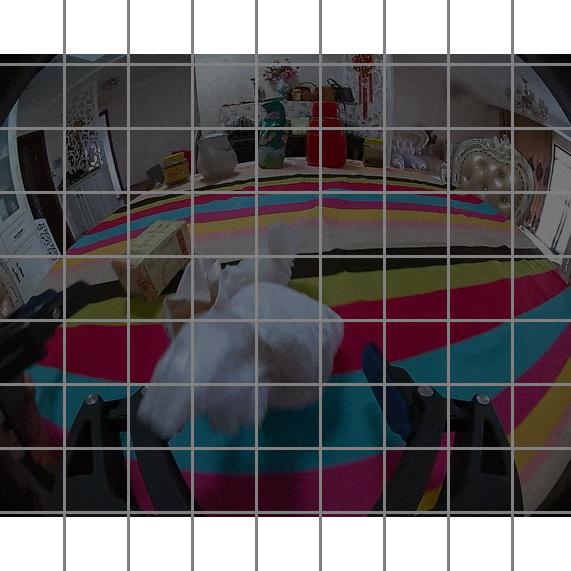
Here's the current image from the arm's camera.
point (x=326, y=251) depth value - 26.0 centimetres
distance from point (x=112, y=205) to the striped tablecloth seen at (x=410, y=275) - 354.4 centimetres
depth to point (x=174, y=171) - 56.5 centimetres
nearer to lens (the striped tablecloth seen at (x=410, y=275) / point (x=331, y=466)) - Point (x=331, y=466)
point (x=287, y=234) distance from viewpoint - 19.2 centimetres
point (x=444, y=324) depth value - 16.9 centimetres
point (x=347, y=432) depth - 11.4 centimetres
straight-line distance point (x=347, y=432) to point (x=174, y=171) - 76.3 centimetres
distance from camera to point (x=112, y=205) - 225.2 centimetres
